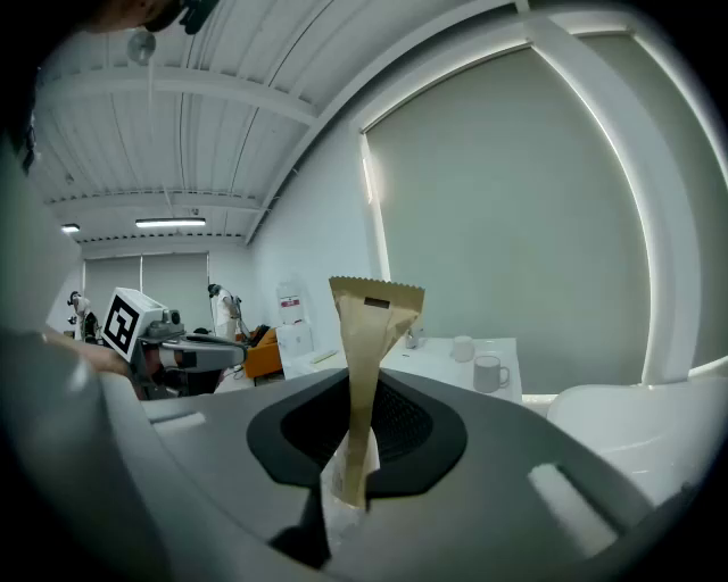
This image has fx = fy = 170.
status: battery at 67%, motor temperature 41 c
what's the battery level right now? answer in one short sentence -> the battery is at 67%.
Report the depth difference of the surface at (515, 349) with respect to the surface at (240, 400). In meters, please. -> 0.532
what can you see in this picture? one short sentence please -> there's a beige packet with a zigzag edge, light mugs on a white table, a gripper with a black and white marker, something orange, people in the background and big covered windows.
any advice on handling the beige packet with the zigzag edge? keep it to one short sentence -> hold it gently but firmly so the thin wrapper doesn't tear or crumple.
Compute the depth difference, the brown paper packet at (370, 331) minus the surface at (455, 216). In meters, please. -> -0.795
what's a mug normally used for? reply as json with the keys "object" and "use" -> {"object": "mug", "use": "holding drinks like coffee or tea"}
